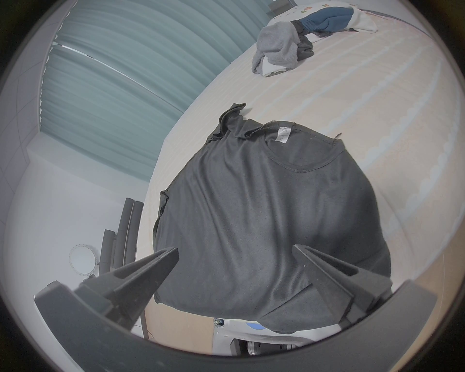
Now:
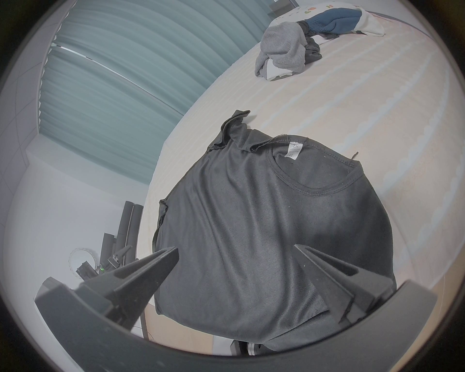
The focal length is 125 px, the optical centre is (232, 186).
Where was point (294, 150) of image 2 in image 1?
[283, 134]
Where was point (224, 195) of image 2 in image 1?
[221, 179]
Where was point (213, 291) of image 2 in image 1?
[210, 269]
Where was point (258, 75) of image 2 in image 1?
[255, 72]
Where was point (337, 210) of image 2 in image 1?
[323, 182]
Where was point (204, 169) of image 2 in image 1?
[203, 158]
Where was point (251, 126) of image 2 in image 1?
[247, 117]
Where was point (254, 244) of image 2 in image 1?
[248, 219]
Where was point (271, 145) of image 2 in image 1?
[264, 131]
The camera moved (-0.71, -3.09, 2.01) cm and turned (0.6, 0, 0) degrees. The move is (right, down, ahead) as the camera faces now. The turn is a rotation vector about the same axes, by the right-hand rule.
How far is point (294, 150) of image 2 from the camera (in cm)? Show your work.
Match in image 1: (283, 134)
Lens distortion: too large to triangulate
Estimated depth ≈ 17.7 cm
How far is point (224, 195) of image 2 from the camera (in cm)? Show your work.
Match in image 1: (221, 179)
Lens distortion: small
Corrected for the turn = (221, 179) rotated by (-0.6, 0, 0) degrees = (221, 180)
Shift in y = 180 - 195 = -15 px
Pixels from centre = 180 - 186 = -6 px
Depth = (focal length * move down - pixels from centre * move ahead) / shift = (125 * (-3.09) - (-6) * 2.01) / (-15) = (-386.25 - (-12.06)) / (-15) = -374.19 / (-15) = 24.9 cm
